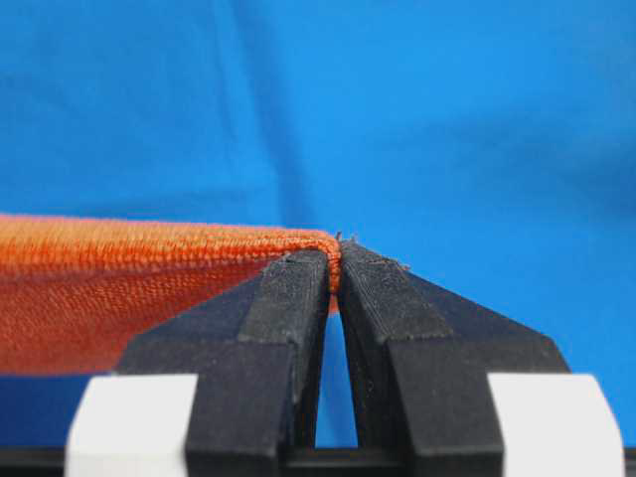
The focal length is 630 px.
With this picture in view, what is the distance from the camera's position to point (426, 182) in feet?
1.085

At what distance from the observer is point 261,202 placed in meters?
0.326

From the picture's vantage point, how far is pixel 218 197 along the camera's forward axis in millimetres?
326

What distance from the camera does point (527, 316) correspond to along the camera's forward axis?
1.003 feet

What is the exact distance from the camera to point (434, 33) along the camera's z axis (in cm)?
36.3

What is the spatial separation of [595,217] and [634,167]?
1.51 inches

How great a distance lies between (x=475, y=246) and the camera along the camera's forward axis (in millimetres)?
318

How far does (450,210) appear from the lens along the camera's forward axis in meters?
0.325

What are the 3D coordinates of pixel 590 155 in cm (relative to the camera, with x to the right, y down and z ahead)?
(15.2, -4.2, 33.7)

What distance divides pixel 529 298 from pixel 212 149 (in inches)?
7.03

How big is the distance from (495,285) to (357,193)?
8.3 cm

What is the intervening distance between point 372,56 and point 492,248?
128 millimetres

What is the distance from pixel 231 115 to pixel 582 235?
0.194 meters

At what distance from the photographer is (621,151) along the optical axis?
0.338 meters

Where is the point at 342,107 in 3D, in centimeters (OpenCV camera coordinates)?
(2.0, -6.9, 34.6)

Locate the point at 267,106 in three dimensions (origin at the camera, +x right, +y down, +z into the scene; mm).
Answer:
(-21, -70, 345)

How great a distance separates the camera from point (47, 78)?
350mm

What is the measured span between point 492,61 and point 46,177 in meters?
0.252
